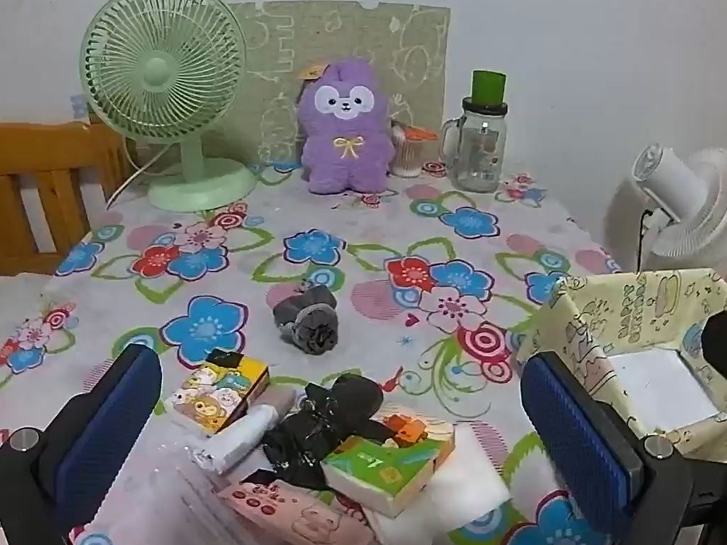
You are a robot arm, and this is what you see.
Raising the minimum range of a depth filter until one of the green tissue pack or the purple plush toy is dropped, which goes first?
the green tissue pack

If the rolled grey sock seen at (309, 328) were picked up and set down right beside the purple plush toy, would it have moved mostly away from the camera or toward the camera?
away from the camera

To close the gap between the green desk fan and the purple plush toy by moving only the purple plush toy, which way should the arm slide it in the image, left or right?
left

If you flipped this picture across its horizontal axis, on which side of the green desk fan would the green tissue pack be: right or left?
right

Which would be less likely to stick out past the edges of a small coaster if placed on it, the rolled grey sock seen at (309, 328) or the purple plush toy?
the rolled grey sock

